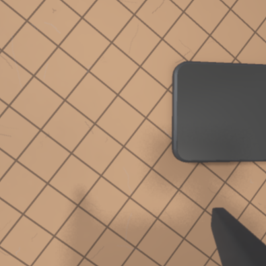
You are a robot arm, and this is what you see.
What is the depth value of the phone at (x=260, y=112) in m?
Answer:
0.232m
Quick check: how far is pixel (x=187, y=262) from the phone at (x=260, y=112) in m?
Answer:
0.119m
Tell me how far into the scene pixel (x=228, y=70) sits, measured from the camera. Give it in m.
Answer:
0.227m
